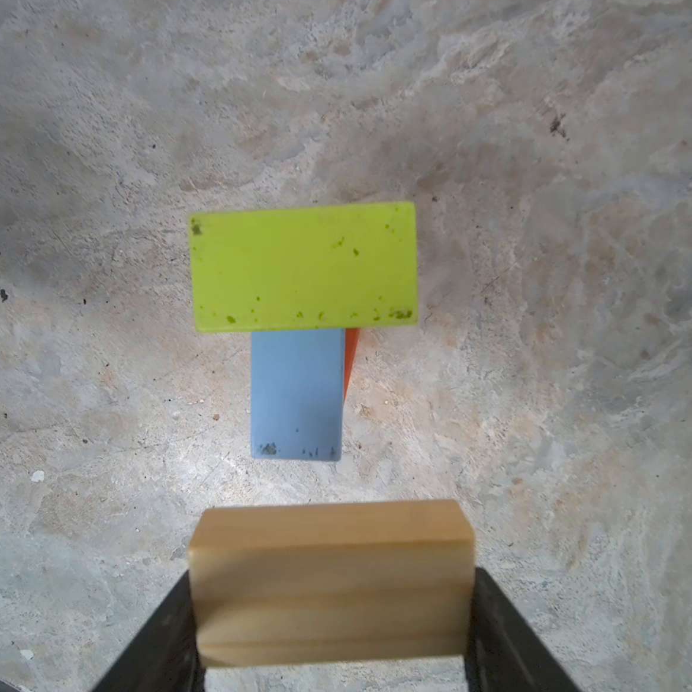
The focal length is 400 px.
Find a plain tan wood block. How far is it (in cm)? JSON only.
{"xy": [315, 582], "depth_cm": 8.2}
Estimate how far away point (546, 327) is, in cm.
21.9
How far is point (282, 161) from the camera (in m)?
0.22
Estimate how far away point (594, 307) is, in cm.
21.6
